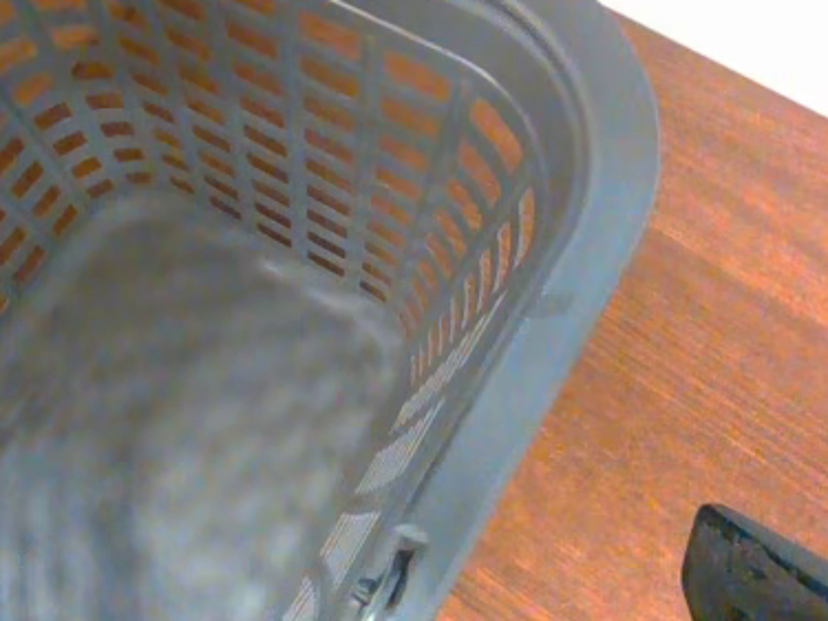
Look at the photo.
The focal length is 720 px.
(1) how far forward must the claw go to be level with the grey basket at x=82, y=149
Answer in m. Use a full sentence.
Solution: Along the gripper's pointing direction, the grey basket at x=82, y=149 lies ahead of the fingertips by 0.344 metres.
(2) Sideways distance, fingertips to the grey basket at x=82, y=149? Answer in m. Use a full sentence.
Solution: The lateral move that lines the hand up with the grey basket at x=82, y=149 is 0.151 metres left.
